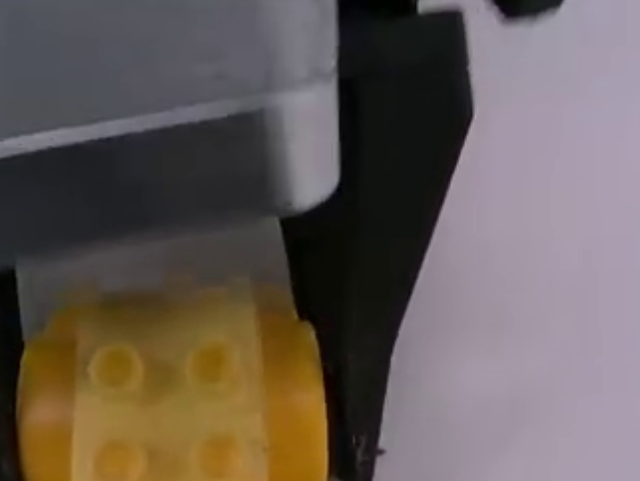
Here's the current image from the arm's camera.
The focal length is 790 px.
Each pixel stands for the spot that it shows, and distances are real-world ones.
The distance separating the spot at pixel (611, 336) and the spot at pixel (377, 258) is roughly 3.3in.
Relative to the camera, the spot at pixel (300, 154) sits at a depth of 3.1in.
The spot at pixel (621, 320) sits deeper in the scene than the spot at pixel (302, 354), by 2.1in.
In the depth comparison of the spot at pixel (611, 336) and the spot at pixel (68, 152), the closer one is the spot at pixel (68, 152).
